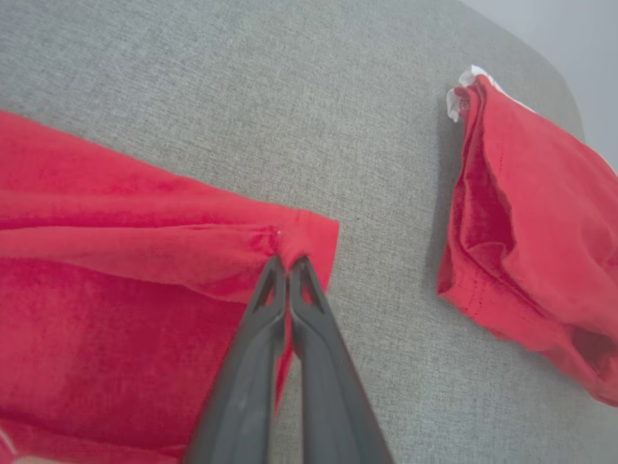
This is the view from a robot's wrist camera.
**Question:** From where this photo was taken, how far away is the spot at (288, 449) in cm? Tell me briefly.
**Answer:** 12.5 centimetres from the camera.

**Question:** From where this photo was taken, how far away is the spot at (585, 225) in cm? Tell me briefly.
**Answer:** 16.8 centimetres from the camera.

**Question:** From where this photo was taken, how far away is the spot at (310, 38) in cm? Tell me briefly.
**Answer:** 19.3 centimetres from the camera.

